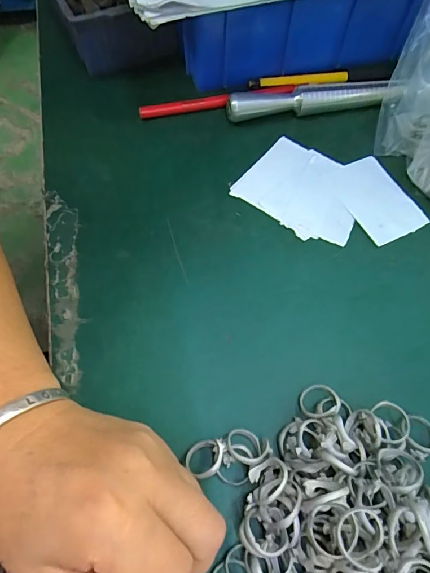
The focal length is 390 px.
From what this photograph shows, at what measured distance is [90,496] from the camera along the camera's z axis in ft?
0.473

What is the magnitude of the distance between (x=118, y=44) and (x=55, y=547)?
1.194 ft

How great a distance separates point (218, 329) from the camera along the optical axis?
0.255 metres

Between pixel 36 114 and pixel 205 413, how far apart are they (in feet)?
5.279

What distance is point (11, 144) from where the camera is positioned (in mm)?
1389

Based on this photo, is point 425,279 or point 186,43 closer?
point 425,279

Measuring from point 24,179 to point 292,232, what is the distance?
4.195 feet

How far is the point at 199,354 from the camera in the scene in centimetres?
24.6

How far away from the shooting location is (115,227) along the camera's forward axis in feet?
0.947

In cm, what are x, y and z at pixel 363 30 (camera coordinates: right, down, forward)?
(12.7, -21.9, 33.3)

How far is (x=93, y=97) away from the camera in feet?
1.161

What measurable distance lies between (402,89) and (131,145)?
0.774 feet

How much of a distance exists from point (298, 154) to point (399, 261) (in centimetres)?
11.6

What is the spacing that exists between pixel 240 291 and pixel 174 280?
0.046 meters

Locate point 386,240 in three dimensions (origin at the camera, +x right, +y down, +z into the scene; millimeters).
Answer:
(124, -33, 282)

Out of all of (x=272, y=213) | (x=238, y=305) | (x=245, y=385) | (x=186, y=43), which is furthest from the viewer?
(x=186, y=43)

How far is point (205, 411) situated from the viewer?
0.754 feet

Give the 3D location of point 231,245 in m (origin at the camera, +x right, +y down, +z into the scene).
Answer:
(0.012, -0.029, 0.281)

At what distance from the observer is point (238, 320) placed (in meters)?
0.258

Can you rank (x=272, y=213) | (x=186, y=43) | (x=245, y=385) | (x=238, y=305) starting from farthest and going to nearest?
(x=186, y=43)
(x=272, y=213)
(x=238, y=305)
(x=245, y=385)

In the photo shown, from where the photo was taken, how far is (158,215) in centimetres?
29.2

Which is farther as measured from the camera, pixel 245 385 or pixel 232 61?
pixel 232 61

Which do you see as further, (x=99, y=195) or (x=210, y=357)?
(x=99, y=195)
